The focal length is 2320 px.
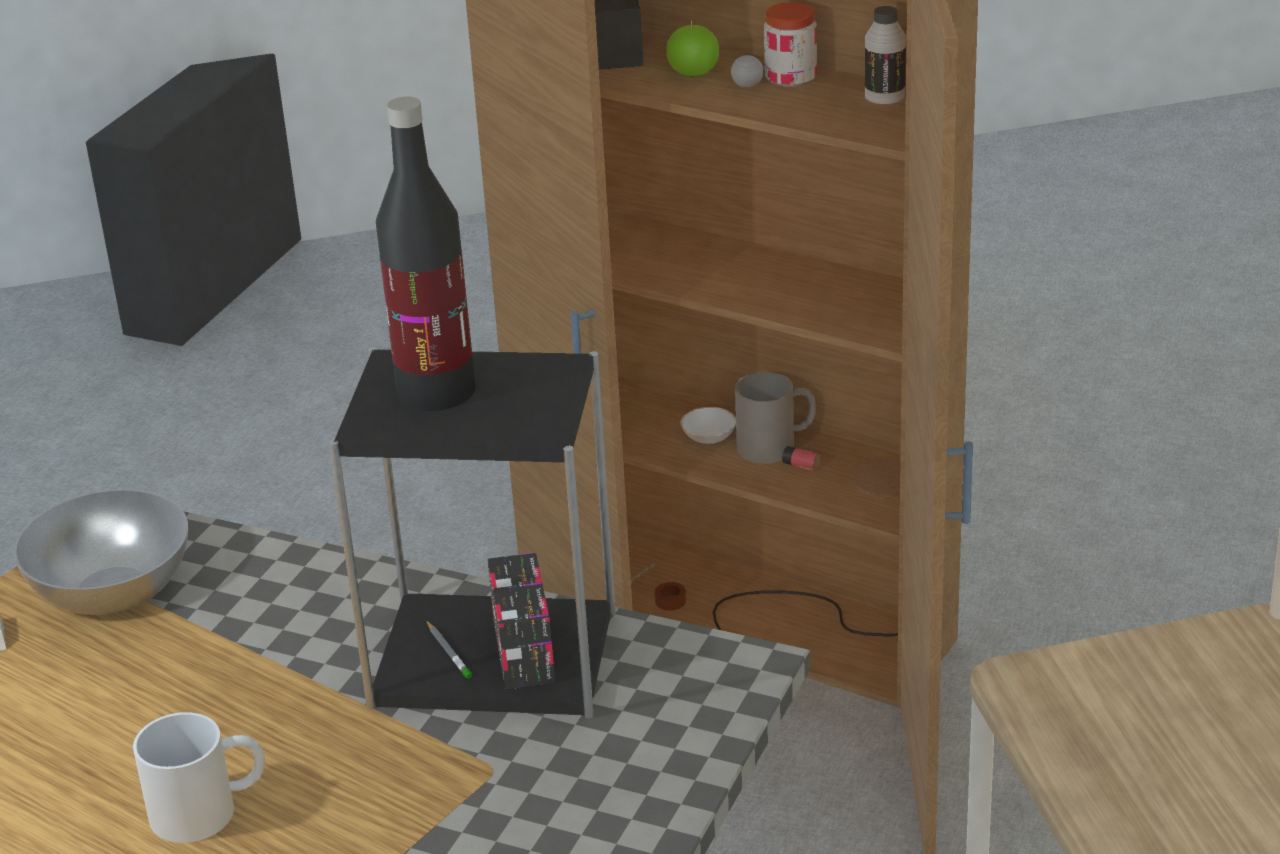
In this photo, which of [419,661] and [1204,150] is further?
[1204,150]

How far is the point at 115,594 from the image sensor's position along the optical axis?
2423mm

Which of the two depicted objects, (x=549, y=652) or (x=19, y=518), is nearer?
(x=549, y=652)

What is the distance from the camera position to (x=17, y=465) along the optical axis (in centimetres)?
406.4

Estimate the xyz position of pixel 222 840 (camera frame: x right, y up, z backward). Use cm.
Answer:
(-39.2, -38.9, -218.1)

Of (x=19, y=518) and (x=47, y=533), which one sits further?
(x=19, y=518)

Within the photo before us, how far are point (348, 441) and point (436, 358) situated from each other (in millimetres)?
113

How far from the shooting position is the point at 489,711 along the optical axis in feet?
7.615

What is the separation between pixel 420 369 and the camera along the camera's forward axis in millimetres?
2179

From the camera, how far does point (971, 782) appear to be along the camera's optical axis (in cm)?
281.4

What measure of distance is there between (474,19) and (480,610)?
1027 millimetres

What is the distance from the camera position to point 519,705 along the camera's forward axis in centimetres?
231.2

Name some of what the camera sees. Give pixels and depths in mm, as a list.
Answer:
- bowl (103, 550): 2565 mm
- pencil (450, 651): 2369 mm

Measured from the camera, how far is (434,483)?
12.968 feet

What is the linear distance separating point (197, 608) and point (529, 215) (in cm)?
91.6

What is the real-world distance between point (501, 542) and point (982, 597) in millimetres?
786

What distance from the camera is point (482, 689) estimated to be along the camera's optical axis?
7.630 feet

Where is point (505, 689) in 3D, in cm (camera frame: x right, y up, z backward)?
(-13.5, -26.3, -232.2)
